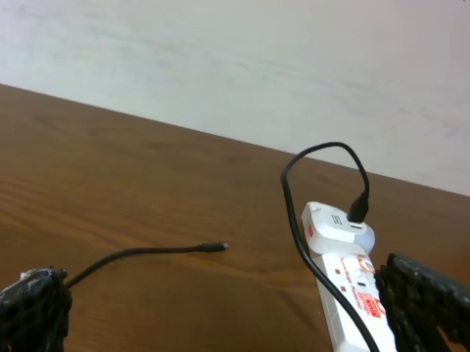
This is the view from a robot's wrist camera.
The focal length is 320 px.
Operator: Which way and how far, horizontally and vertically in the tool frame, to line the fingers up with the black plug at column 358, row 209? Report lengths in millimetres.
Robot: 160 mm right; 109 mm down.
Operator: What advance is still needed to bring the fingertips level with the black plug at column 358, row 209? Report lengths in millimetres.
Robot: Around 231 mm.
